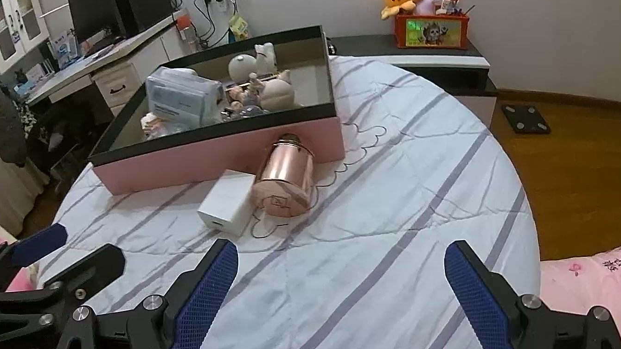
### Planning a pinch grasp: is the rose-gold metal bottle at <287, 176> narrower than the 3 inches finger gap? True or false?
true

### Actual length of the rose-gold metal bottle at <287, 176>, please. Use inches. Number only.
2.6

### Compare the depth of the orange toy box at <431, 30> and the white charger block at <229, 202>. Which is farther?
orange toy box

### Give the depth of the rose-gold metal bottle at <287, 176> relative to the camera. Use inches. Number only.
8.1

